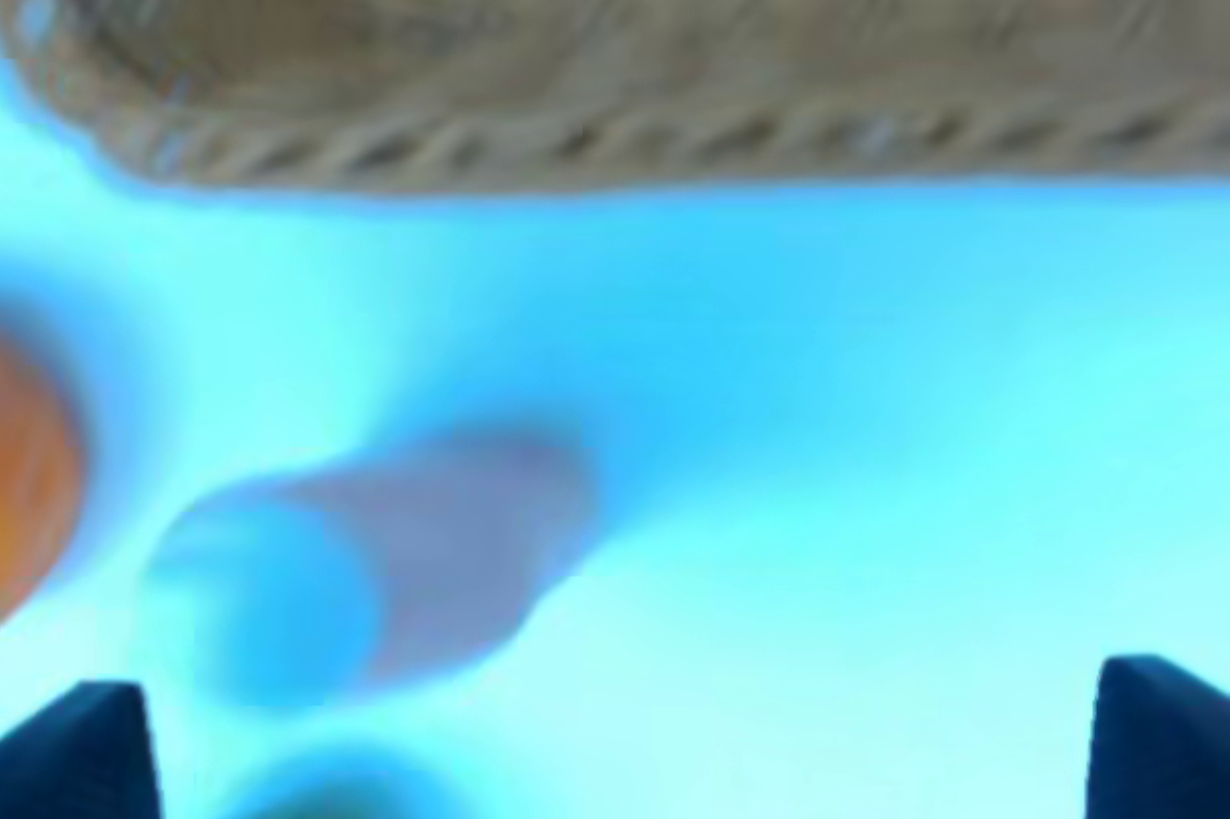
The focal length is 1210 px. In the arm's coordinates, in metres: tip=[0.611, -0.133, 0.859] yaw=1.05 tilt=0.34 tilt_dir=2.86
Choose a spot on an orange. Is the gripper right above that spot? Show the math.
Orange: at (9, 460)
Going straight down, the gripper lands at: (655, 535)
Gap right in the image ≈ -0.126 m
Gap up in the image ≈ 0.018 m
Image right, in the arm's axes = (cos(yaw), sin(yaw)) = (cos(1.05), sin(1.05)) = (0.498, 0.867)
Image up, in the arm's axes = (-sin(yaw), cos(yaw)) = (-0.867, 0.498)
Move = gap right × image right + gap up × image up = -0.126 × (0.498, 0.867) + 0.018 × (-0.867, 0.498) = (-0.078, -0.100) m
New position = tip + move = (0.611, -0.133) + (-0.078, -0.100) = (0.533, -0.233) m
Distance to move = √((-0.078)² + (-0.100)²) = 0.127 m
Lined up (within 0.02 m)? 0.127 ≥ 0.02, so no
